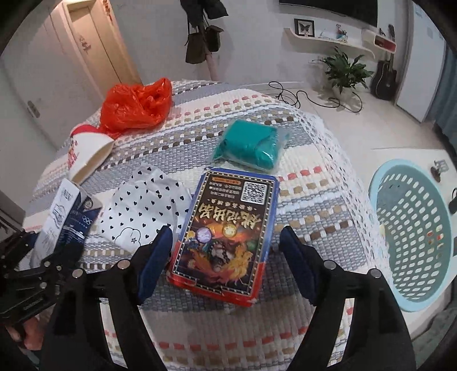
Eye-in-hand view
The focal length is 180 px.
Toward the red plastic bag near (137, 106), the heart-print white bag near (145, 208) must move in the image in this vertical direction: up.
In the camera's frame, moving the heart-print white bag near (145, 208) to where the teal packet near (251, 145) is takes 3 inches right, 2 inches up and 0 inches forward.
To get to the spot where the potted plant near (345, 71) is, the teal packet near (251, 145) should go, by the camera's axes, 38 inches right, 36 inches up and 33 inches forward.
